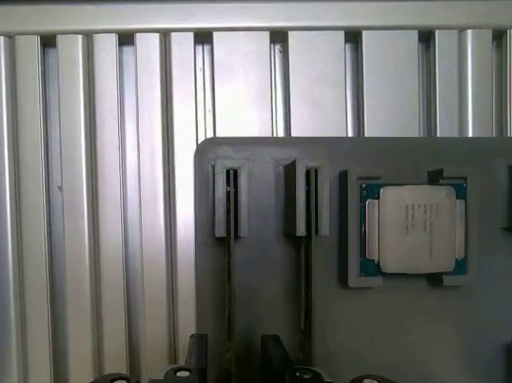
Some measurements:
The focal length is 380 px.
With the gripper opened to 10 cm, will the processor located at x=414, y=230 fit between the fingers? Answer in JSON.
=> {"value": true}
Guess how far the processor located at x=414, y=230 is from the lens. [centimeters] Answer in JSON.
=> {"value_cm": 17.7}
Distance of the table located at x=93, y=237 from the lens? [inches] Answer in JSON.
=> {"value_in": 7.6}
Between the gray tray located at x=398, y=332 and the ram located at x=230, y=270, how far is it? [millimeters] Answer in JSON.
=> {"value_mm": 93}
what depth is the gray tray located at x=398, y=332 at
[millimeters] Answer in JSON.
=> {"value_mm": 192}
